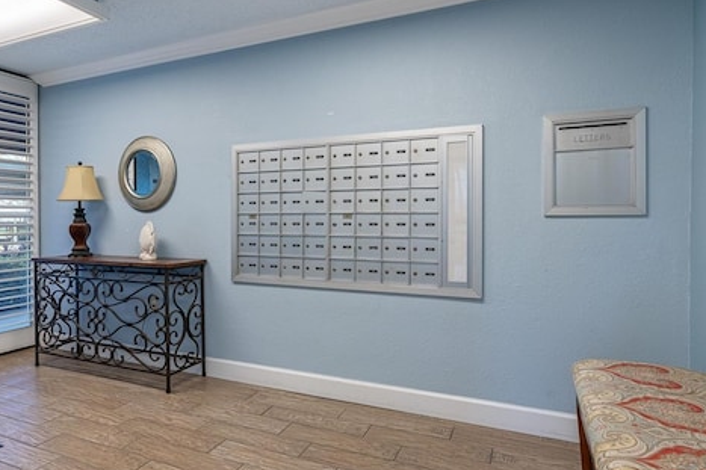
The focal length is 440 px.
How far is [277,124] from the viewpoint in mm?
2903

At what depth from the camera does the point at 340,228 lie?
109 inches

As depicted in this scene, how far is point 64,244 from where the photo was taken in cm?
370

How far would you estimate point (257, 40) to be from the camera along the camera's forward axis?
2877 mm

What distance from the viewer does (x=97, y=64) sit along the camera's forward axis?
3.37 meters

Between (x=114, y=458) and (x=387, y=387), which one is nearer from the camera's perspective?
(x=114, y=458)

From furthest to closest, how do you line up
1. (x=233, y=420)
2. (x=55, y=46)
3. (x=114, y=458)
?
(x=55, y=46)
(x=233, y=420)
(x=114, y=458)

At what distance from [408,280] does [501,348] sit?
0.61 metres

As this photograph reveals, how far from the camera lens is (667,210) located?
7.21 feet

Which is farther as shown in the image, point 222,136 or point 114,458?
point 222,136

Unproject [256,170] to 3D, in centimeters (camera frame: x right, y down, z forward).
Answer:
(-67, -45, 296)

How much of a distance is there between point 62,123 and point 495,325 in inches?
150

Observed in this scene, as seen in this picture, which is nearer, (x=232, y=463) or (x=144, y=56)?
(x=232, y=463)

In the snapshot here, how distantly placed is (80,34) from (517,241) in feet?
10.2

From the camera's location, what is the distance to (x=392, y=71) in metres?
2.61

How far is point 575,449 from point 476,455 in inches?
19.7

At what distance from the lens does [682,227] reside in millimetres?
2183

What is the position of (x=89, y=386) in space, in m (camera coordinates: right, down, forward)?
(-1.80, 1.03, 2.91)

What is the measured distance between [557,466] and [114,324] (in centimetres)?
318

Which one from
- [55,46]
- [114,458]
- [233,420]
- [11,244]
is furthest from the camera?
[11,244]

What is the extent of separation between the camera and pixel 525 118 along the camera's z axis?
2377 millimetres

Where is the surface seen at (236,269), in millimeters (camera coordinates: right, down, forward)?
(-826, 241, 3043)

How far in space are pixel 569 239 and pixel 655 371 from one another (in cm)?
71
